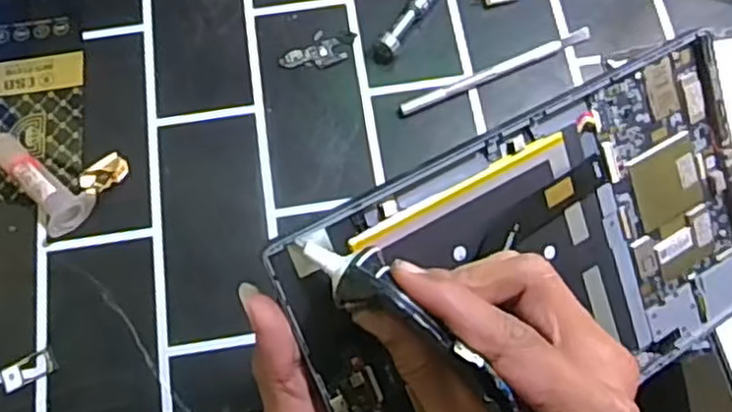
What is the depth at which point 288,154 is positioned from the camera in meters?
0.45

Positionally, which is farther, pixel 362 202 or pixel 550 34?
pixel 550 34

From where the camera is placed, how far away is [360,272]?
0.24m

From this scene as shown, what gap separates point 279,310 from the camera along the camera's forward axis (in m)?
0.26

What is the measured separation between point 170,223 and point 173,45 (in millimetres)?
129

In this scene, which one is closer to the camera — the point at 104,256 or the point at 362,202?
the point at 362,202

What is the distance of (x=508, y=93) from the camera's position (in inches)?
18.40

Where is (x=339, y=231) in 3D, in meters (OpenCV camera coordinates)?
(-0.010, 0.010, 0.272)

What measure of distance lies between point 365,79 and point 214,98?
0.331 ft

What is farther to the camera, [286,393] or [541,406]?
[286,393]

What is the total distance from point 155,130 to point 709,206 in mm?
333

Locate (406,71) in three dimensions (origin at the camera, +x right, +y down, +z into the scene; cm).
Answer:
(2.8, -9.1, 47.7)

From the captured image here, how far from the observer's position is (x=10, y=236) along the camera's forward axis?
43.7 centimetres

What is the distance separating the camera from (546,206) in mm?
307

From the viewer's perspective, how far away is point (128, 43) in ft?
1.59

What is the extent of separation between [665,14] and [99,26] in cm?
39.1

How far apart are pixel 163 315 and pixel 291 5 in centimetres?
22.9

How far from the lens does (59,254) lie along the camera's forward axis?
43.3cm

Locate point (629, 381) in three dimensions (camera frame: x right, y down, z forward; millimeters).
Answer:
(91, 61, 244)

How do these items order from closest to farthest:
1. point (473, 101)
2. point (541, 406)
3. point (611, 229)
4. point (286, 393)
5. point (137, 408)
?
point (541, 406), point (286, 393), point (611, 229), point (137, 408), point (473, 101)

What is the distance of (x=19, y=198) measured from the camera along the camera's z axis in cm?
44.9

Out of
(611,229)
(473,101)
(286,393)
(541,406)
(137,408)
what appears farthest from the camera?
(473,101)

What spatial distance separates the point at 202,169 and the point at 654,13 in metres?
0.33
